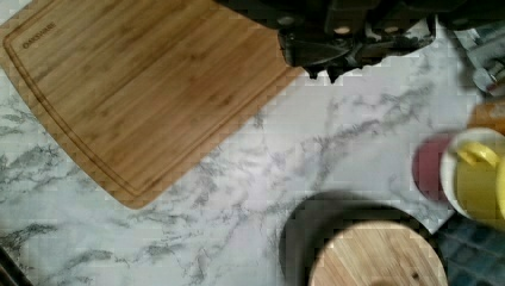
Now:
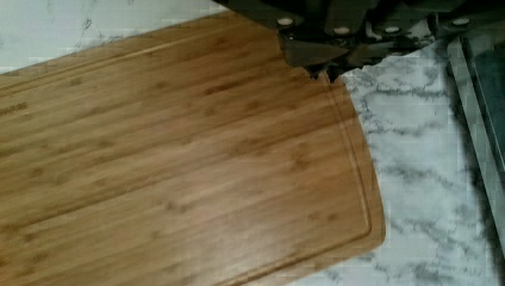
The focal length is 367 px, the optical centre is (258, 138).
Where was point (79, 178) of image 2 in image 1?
[118, 61]
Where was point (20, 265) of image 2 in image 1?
[106, 134]
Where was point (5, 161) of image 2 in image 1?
[59, 69]
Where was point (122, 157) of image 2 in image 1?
[142, 36]
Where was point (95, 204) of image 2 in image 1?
[139, 75]
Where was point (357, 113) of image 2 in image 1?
out of view
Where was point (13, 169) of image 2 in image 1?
[68, 72]
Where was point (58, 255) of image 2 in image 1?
[130, 118]
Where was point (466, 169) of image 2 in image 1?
out of view
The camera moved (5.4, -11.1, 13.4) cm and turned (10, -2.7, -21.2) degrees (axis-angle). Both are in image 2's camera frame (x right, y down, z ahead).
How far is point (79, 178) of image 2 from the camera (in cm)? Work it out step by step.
In image 1: (118, 61)
Lens distortion: small
Without the rotation = (118, 61) rotated by (-10, 2.7, 21.2) degrees = (165, 85)
Parallax in y = 85 - 178 = -93 px
Pixels from centre = 85 - 138 = -53 px
Depth = (focal length × move down - pixels from centre × move ahead) / parallax = (367 × (-11.1) - (-53) × 13.4) / (-93) = (-4073.7 - (-710.2)) / (-93) = -3363.5 / (-93) = 36.2 cm
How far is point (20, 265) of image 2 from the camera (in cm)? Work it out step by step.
In image 1: (106, 134)
Lens distortion: small
Without the rotation = (106, 134) rotated by (-10, 2.7, 21.2) degrees = (125, 146)
Parallax in y = 146 - 265 = -119 px
Pixels from centre = 146 - 138 = 8 px
Depth = (focal length × move down - pixels from centre × move ahead) / parallax = (367 × (-11.1) - 8 × 13.4) / (-119) = (-4073.7 - 107.2) / (-119) = -4180.9 / (-119) = 35.1 cm
